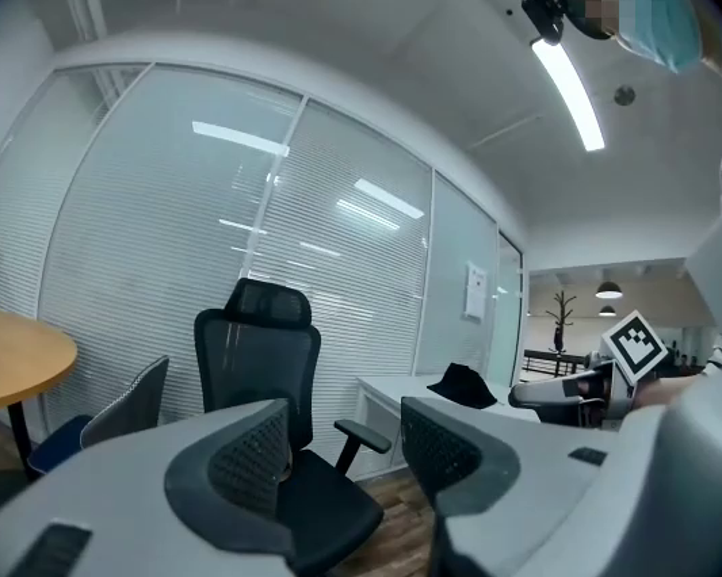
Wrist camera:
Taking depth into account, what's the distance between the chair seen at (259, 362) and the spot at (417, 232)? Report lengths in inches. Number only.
49.7
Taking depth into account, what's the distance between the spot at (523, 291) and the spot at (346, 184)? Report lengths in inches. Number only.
109.7
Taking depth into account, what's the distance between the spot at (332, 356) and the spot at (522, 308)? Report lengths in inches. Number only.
109.0
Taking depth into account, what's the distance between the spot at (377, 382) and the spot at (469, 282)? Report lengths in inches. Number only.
48.3
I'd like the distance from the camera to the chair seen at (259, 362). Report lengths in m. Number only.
0.705
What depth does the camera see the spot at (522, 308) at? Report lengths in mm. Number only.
2431
